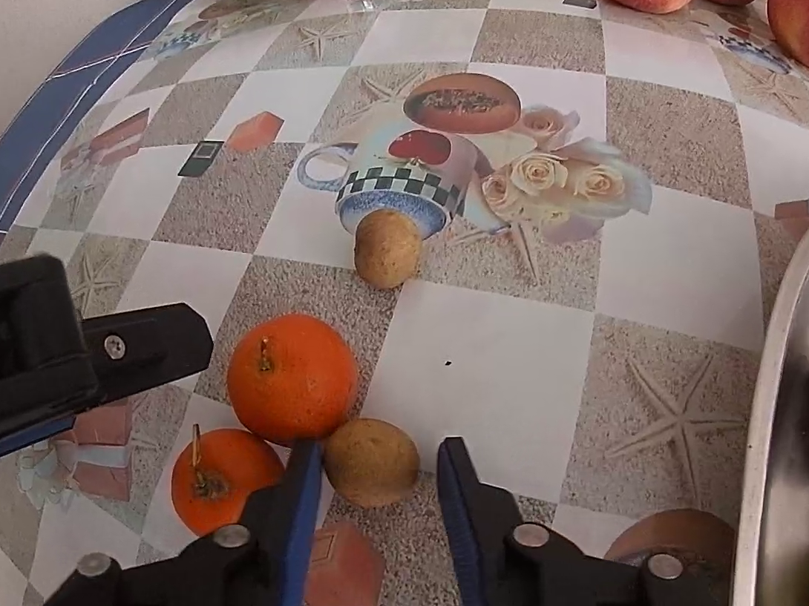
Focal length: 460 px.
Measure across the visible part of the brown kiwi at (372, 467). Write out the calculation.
Physical span ≈ 2.5 cm
Edges: (372, 418), (372, 508)
Span in the image = 508 - 418 = 90 px
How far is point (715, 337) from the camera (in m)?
0.12
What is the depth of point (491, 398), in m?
0.14
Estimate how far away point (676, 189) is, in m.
0.14
